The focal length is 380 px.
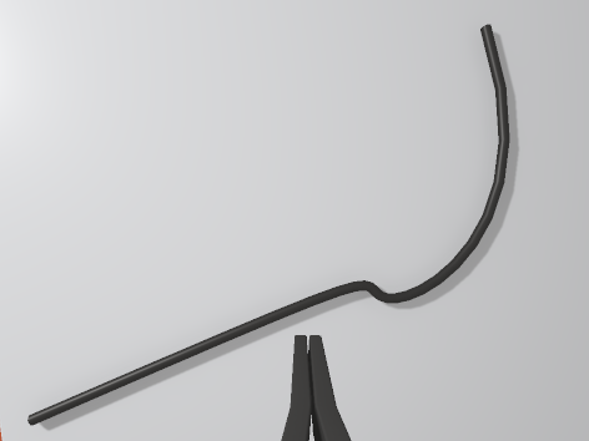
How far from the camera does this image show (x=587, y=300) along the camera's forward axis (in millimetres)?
261

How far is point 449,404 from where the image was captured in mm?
247

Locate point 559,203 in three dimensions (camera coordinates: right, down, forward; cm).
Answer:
(18.2, -1.1, 26.5)

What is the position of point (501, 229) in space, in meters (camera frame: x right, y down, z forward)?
(0.140, 0.007, 0.260)

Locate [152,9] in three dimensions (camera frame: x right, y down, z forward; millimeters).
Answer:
(-93, -137, 251)

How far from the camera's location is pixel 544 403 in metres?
0.25

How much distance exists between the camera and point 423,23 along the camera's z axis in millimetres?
267

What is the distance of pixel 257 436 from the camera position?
0.770 feet

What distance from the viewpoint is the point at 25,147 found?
9.34 inches

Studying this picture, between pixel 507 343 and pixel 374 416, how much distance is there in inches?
4.03

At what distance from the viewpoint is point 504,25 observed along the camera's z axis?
0.892ft

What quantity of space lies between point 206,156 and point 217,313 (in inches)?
4.02

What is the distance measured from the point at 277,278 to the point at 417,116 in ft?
0.47

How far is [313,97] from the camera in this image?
0.840ft

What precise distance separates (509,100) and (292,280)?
19.4 centimetres

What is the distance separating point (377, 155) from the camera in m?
0.26
